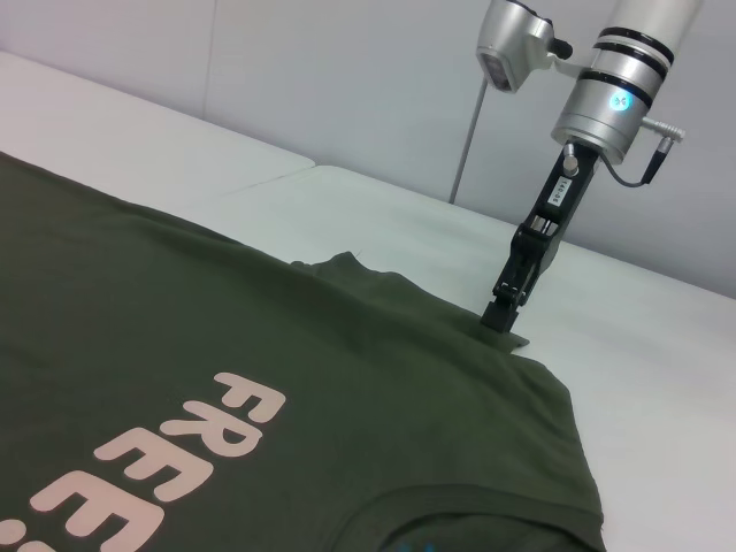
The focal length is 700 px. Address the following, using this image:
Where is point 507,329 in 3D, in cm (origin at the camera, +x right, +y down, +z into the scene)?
(11.3, 3.8, 53.6)

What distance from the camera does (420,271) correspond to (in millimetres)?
643

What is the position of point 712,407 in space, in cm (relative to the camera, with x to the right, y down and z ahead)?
(26.0, 9.4, 52.2)

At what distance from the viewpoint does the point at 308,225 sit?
27.19 inches

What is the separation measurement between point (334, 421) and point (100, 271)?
0.715ft

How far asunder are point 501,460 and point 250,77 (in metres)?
0.675

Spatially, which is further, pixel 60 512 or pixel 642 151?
pixel 642 151

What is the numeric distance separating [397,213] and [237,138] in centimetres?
26.9

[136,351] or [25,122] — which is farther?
[25,122]

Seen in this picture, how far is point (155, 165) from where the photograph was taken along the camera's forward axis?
75.4 cm

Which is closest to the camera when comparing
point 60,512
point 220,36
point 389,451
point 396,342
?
point 60,512

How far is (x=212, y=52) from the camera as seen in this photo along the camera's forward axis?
3.050 ft

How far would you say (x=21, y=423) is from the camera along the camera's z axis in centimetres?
34.7

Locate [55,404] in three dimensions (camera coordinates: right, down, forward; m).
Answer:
(-0.157, 0.064, 0.366)

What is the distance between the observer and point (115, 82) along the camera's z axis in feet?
3.296

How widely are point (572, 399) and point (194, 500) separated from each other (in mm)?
278

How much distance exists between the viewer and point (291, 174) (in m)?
0.837

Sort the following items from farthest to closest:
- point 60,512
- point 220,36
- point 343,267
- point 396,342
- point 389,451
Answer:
point 220,36
point 343,267
point 396,342
point 389,451
point 60,512

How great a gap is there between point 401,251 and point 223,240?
0.588 feet

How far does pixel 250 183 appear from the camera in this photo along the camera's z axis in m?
0.772

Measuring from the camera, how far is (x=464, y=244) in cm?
73.9

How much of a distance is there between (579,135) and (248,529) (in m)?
0.330

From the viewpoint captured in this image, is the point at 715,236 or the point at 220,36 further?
the point at 220,36
